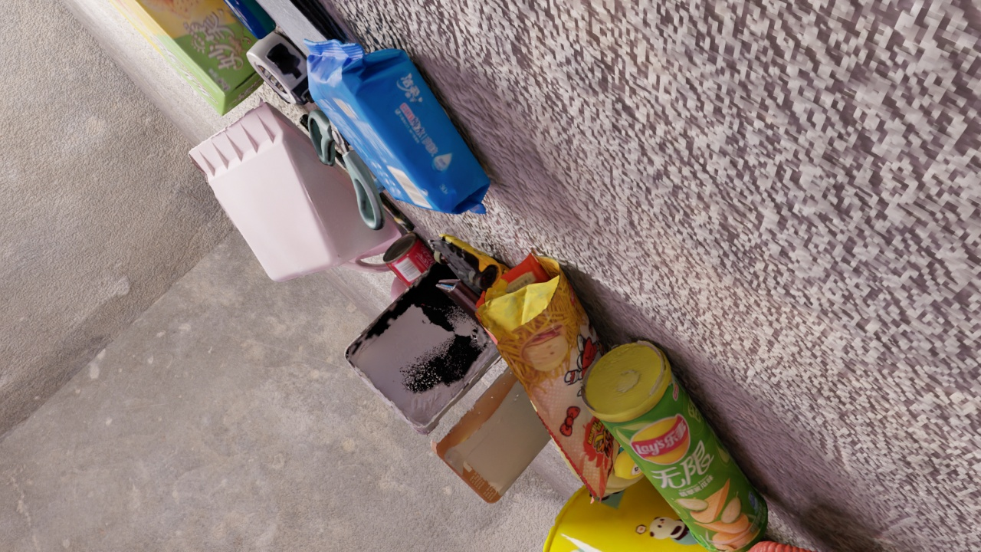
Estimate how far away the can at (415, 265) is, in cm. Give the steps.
Endpoints: (397, 239), (474, 317)
Real size ~ 14.1 cm
Size in pixels = sqrt((474 - 397)**2 + (317 - 239)**2) = 110 px
Focal length ~ 700 px
Distance from the camera = focal length * real size / size in pixels = 700 * 14.1 / 110 = 89.7 cm
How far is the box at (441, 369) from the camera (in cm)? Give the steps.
Endpoints: (387, 306), (534, 459)
Real size ~ 25.0 cm
Size in pixels = sqrt((534 - 387)**2 + (459 - 306)**2) = 212 px
Distance from the camera = focal length * real size / size in pixels = 700 * 25.0 / 212 = 82.5 cm
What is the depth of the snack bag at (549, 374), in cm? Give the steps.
Endpoints: (484, 293), (607, 495)
Real size ~ 19.9 cm
Size in pixels = sqrt((607 - 484)**2 + (495 - 293)**2) = 237 px
Distance from the camera = focal length * real size / size in pixels = 700 * 19.9 / 237 = 58.8 cm
